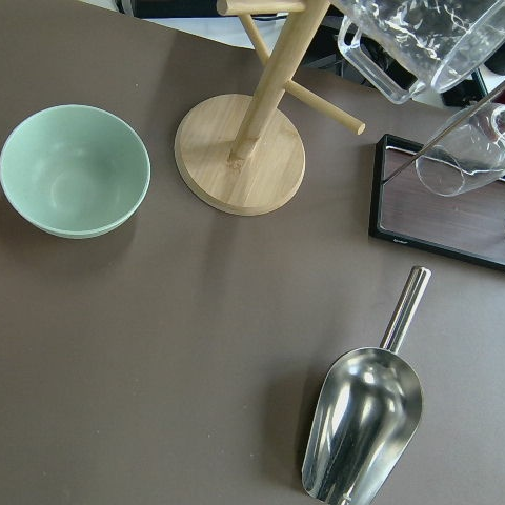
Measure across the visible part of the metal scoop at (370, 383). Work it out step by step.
Physical size ≈ 9.0 cm
Edges: (330, 370), (422, 401)
Apparent size = √((422 - 330)² + (401 - 370)²) = 97 px
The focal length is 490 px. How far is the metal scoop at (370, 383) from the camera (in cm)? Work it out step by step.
Distance = focal length · physical size / apparent size = 490 · 9.0 / 97 = 45.5 cm
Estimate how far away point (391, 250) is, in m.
0.550
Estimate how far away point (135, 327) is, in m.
0.464
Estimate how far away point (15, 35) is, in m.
0.547
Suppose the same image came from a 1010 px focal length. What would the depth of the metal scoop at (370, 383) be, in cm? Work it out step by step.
Distance = focal length · physical size / apparent size = 1010 · 9.0 / 97 = 93.7 cm
